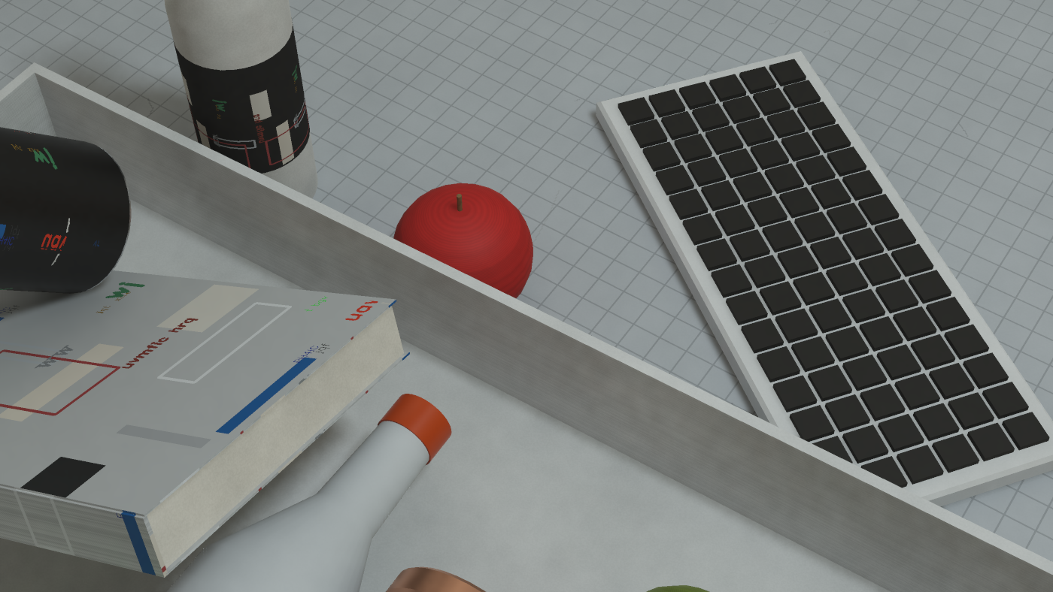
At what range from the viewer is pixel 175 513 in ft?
1.878

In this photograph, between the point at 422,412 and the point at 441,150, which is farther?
the point at 441,150

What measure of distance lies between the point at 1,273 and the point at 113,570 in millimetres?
146

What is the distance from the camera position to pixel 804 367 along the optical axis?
0.768m

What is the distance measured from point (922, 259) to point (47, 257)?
17.26 inches

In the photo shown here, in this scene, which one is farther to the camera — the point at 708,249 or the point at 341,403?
the point at 708,249

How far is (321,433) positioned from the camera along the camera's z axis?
2.095 feet

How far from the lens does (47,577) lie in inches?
28.06

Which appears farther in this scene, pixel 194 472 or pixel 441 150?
pixel 441 150

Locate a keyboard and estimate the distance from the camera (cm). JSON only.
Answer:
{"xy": [826, 282], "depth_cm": 80.2}

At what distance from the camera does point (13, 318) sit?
73.6cm

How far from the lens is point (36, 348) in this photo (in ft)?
2.299

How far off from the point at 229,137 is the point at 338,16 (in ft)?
0.615

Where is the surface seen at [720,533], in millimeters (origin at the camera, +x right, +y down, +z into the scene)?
(91, 111, 725)

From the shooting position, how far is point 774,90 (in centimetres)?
89.1

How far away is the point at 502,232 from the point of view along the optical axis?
0.767m

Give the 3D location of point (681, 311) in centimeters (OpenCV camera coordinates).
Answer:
(8.1, 0.8, 81.2)

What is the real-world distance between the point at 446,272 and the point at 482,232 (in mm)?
40
